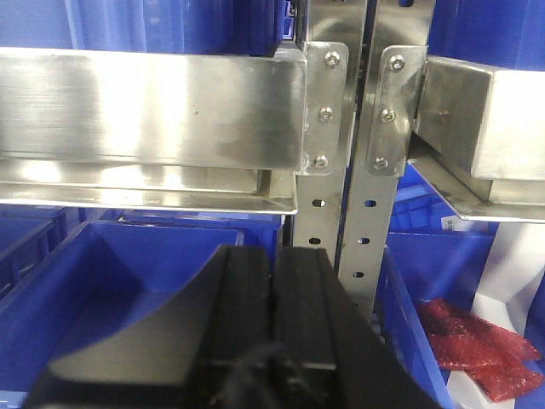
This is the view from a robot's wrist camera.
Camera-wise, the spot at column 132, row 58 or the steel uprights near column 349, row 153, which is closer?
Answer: spot at column 132, row 58
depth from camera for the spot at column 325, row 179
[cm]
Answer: 41.1
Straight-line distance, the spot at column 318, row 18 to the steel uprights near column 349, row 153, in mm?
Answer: 132
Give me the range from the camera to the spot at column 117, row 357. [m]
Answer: 0.063
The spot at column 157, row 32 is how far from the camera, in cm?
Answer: 28.3
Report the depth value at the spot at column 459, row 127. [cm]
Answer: 29.1
